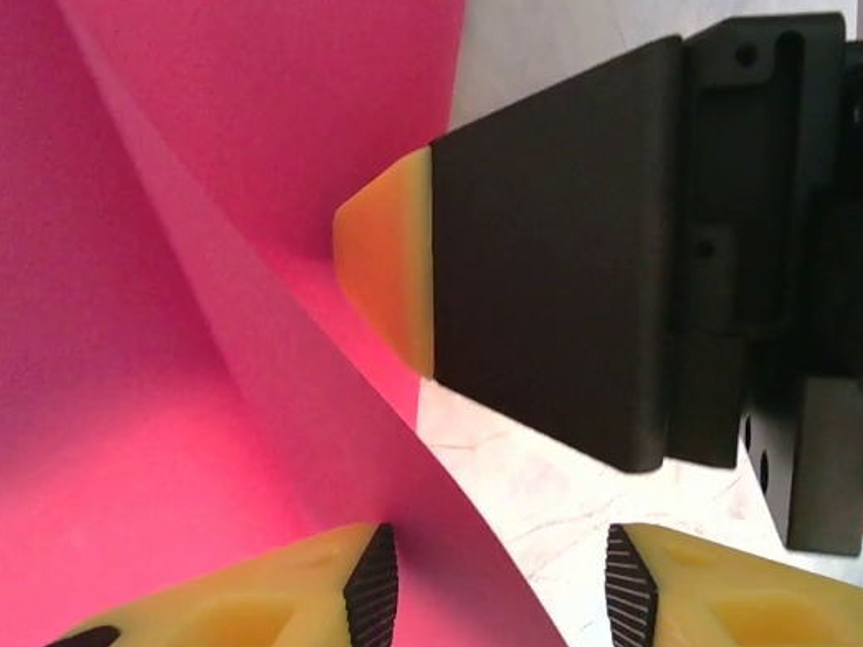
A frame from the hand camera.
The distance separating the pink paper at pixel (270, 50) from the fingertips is 0.096m.
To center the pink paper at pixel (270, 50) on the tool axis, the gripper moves 0.042m left and 0.063m up.
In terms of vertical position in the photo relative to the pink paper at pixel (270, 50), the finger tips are further down.
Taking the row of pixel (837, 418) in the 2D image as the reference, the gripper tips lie below it.
